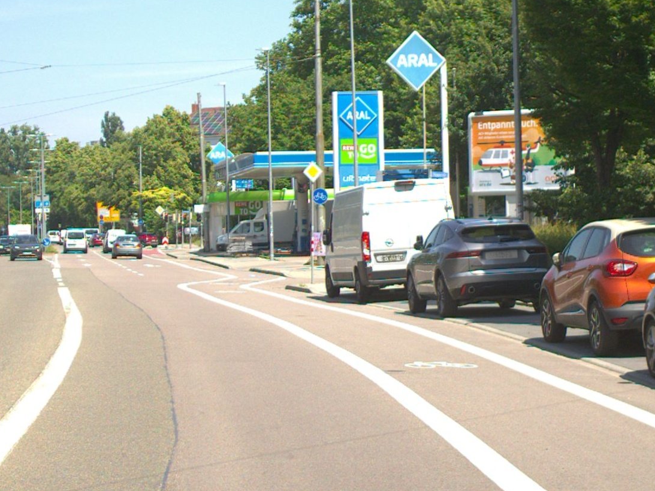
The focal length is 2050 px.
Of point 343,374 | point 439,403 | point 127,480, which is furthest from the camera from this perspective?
point 343,374

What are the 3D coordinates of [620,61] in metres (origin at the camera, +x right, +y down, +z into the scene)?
(5.37, -3.35, 37.91)

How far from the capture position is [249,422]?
52.3 feet

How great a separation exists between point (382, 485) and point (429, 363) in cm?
1131

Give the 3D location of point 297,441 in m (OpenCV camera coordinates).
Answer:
(-0.22, 1.41, 14.85)

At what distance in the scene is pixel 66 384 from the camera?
773 inches

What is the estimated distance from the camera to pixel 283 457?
1361cm

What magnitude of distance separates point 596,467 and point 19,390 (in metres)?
7.13

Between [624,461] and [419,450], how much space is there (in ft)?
4.65

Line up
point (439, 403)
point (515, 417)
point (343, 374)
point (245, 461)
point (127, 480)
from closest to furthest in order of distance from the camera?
point (127, 480) → point (245, 461) → point (515, 417) → point (439, 403) → point (343, 374)

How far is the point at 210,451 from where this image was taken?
549 inches

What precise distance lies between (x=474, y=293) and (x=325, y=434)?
18.3 meters

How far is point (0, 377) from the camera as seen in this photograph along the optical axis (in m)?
20.8

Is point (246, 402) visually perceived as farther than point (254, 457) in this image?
Yes

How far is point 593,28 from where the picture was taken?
3739 centimetres

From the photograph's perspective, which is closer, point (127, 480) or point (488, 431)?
point (127, 480)

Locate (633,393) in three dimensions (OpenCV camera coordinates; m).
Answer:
(2.94, 1.41, 19.85)

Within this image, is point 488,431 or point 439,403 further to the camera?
point 439,403

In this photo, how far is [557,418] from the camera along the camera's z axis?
55.8 feet

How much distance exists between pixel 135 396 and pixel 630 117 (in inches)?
1049

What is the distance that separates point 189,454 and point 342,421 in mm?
2895

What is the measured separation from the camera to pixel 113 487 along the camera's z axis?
38.9 ft

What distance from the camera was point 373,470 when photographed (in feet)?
42.3
